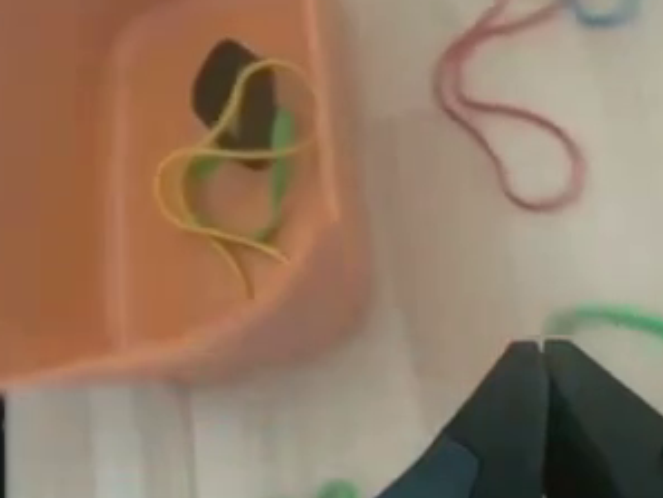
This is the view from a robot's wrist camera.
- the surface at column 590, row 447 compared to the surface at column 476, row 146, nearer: the surface at column 590, row 447
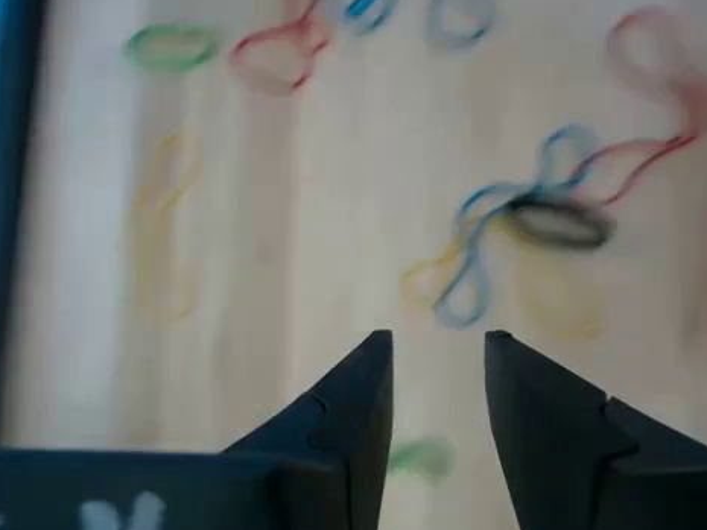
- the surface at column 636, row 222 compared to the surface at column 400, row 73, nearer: the surface at column 636, row 222
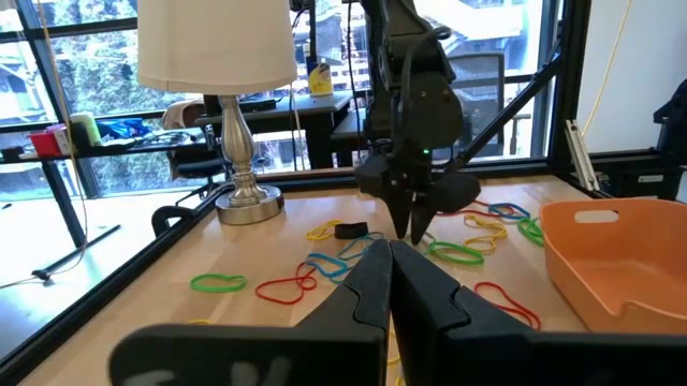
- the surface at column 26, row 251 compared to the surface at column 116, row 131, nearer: the surface at column 116, row 131
